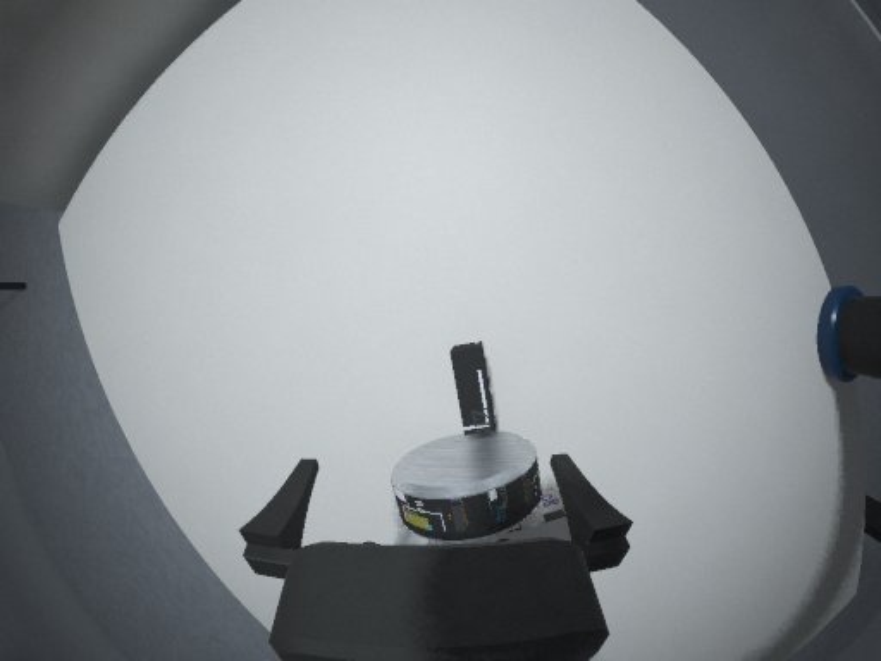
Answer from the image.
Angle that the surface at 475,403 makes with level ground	0°
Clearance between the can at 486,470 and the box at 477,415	0.8 centimetres
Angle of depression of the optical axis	83°
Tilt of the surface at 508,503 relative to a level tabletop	32°
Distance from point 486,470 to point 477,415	4.1 centimetres
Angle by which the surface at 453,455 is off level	90°
